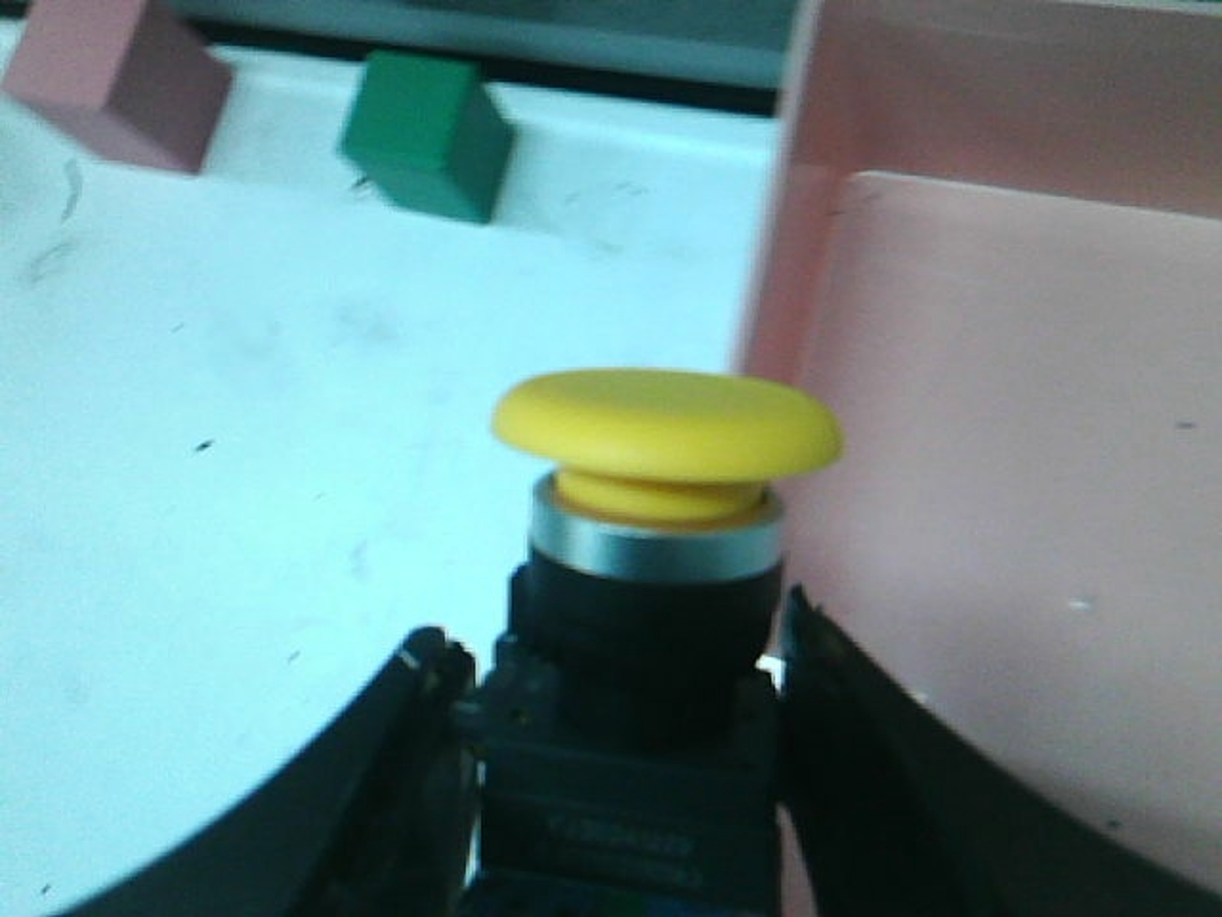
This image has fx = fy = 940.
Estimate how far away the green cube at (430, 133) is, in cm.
37.7
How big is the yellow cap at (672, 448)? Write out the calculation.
Real size: about 3.4 cm
Opposite edges: (500, 437), (833, 459)
Apparent size = sqrt((833 - 500)^2 + (459 - 437)^2) = 334 px
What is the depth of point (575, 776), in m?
0.091
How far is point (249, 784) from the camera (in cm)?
37.3
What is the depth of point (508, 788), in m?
0.095
